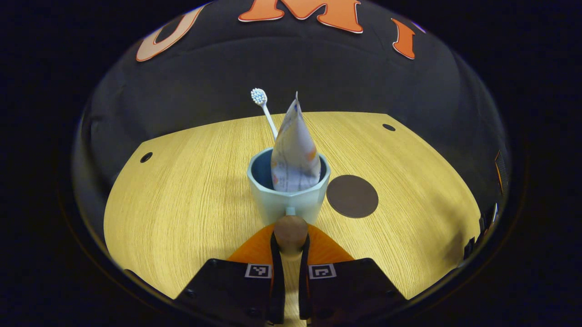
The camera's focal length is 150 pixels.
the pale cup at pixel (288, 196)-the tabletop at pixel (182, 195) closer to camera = pale cup
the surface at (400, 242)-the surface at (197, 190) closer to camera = surface at (400, 242)
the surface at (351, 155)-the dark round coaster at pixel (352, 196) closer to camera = dark round coaster at pixel (352, 196)
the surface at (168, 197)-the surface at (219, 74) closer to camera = surface at (168, 197)
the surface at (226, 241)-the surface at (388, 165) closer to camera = surface at (226, 241)
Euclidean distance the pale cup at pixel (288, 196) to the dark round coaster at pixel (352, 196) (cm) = 20.1
